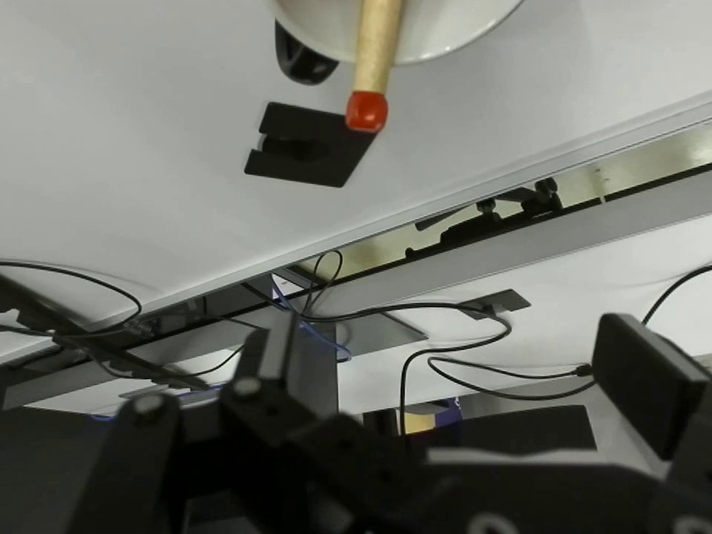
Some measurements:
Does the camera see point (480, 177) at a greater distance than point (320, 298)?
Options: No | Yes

No

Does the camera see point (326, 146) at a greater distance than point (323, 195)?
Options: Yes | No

No

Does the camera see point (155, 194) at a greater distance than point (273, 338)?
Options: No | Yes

Yes

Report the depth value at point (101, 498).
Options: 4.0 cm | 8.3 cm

8.3 cm

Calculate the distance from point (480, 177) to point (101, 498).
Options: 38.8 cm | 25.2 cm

38.8 cm

